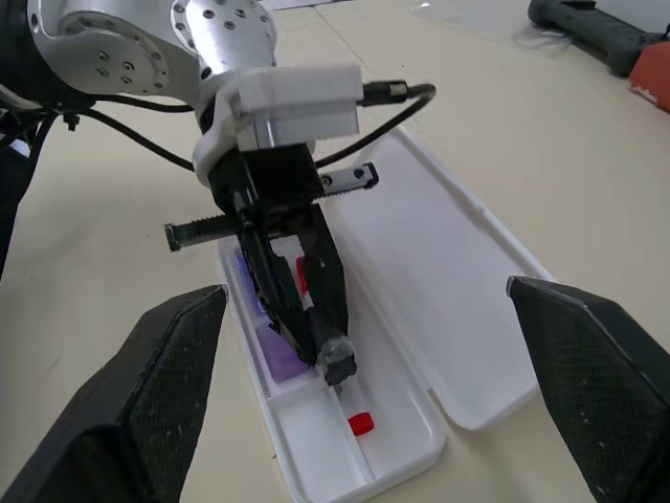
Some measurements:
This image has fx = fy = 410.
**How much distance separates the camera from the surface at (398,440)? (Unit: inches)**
9.0 inches

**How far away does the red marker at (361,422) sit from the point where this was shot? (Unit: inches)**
8.8 inches

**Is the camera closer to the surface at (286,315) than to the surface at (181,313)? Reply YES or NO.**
NO

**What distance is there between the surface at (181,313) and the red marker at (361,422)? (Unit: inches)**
6.8 inches

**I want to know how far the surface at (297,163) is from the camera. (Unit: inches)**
7.8 inches

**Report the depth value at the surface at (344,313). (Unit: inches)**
7.8 inches

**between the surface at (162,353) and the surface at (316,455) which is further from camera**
the surface at (316,455)

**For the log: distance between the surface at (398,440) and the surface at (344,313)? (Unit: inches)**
3.4 inches

